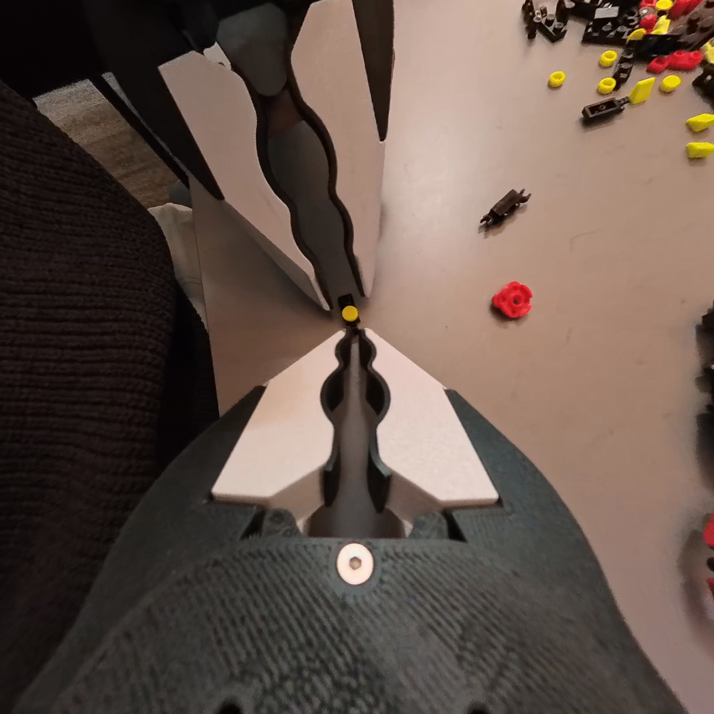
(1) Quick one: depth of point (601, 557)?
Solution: 4.8 inches
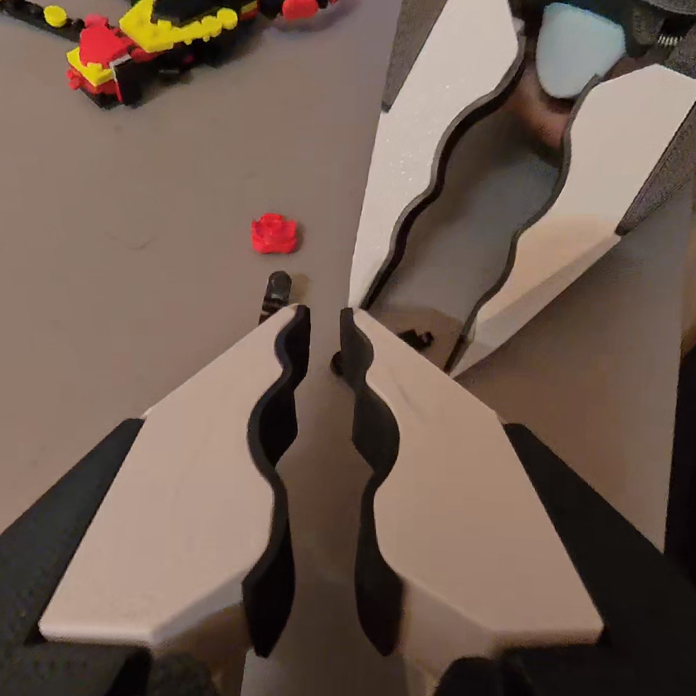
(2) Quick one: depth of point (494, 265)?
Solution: 8.8 inches
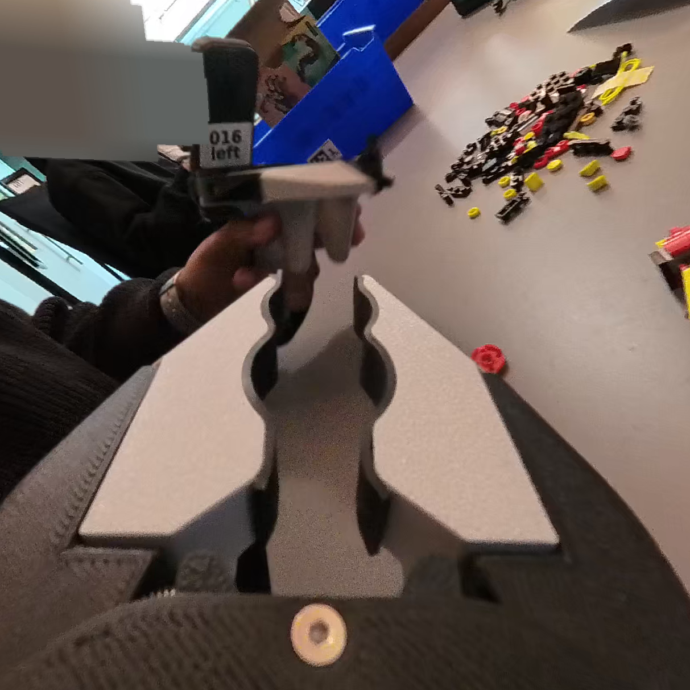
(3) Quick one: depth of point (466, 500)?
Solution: 2.8 inches
